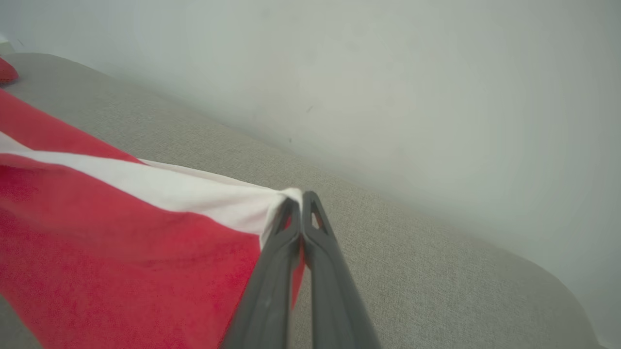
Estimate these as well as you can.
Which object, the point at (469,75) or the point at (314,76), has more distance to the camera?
The point at (314,76).
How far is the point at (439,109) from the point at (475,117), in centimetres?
Approximately 5.6 cm.
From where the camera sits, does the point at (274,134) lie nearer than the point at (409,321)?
No.
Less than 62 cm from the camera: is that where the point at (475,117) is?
Yes.
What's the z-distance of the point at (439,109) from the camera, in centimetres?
Approximately 38.3 cm.
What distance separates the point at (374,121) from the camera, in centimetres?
Approximately 43.6 cm.
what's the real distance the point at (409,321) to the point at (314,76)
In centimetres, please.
Approximately 38.0 cm.
